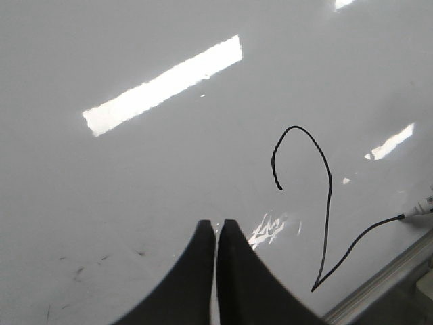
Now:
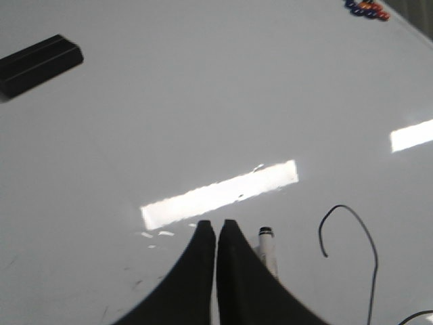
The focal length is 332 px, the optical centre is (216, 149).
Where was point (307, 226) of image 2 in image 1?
[258, 160]
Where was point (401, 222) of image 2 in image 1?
[354, 134]
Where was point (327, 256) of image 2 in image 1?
[281, 189]
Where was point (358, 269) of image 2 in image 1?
[313, 196]
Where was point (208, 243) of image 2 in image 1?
on the gripper
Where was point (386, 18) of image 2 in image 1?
out of view
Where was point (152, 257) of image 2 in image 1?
[89, 238]
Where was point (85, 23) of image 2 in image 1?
out of view
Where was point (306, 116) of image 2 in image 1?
[245, 16]
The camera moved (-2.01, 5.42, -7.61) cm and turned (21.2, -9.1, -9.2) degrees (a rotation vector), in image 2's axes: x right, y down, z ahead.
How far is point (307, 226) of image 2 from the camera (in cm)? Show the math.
Same point in image 1: (258, 160)
Lens distortion: small
With the camera's turn undone = (258, 160) rotated by (-21.2, 9.1, 9.2) degrees = (307, 306)
Parallax in y = 306 - 226 = 80 px
Pixels from centre = 306 - 149 = 157 px
Depth = (focal length × move down - pixels from centre × move ahead) / parallax = (332 × 5.42 - 157 × (-7.61)) / 80 = (1799.44 - (-1194.77)) / 80 = 2994.21 / 80 = 37.4 cm
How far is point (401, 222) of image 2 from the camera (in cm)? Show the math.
Same point in image 1: (354, 134)
Lens distortion: small
With the camera's turn undone = (354, 134) rotated by (-21.2, 9.1, 9.2) degrees = (424, 297)
Parallax in y = 297 - 222 = 75 px
Pixels from centre = 297 - 149 = 148 px
Depth = (focal length × move down - pixels from centre × move ahead) / parallax = (332 × 5.42 - 148 × (-7.61)) / 75 = (1799.44 - (-1126.28)) / 75 = 2925.72 / 75 = 39.0 cm
